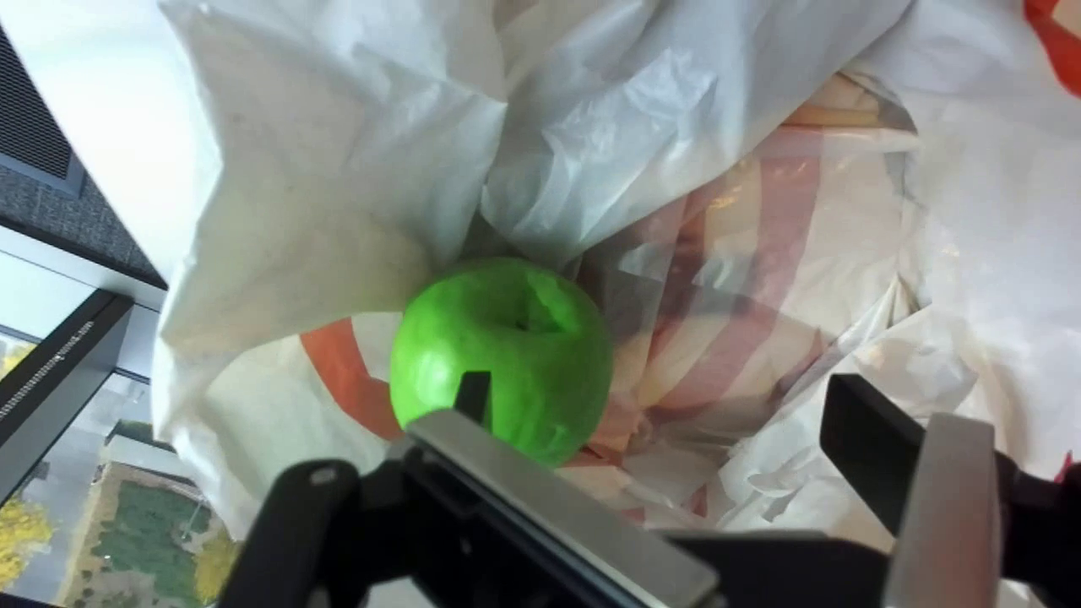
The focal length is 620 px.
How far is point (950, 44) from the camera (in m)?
0.170
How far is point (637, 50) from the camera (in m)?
0.167
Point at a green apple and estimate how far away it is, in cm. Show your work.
Pixel: (504, 319)
Edges: (399, 326), (610, 382)
Size in the image = sqrt((610 - 399)**2 + (382 - 326)**2) = 218 px
Actual size ~ 7.1 cm
Depth = focal length * actual size / size in the image = 620 * 7.1 / 218 = 20.2 cm
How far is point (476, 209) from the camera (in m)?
0.216
